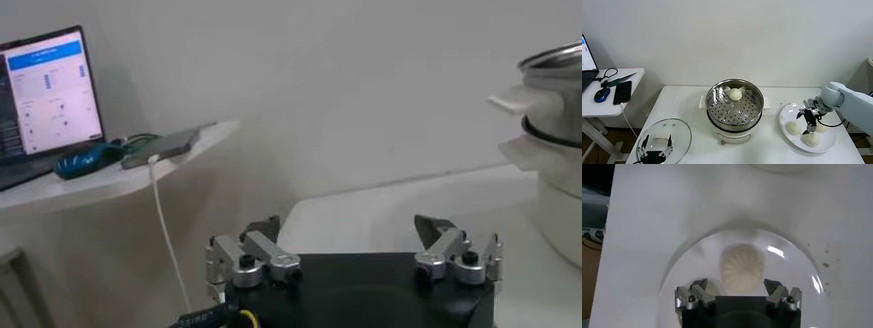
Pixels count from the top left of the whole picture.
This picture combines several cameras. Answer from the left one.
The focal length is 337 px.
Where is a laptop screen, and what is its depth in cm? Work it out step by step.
Location: (41, 89)
Edges: (30, 38), (53, 149)
Size in pixels = sqrt((53 - 30)^2 + (149 - 38)^2) = 113 px
Physical size: about 23.1 cm
Distance from the camera = focal length * physical size / size in pixels = 337 * 23.1 / 113 = 68.9 cm
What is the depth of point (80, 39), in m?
0.672
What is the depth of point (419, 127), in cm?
67.9
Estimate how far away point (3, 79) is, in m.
0.695
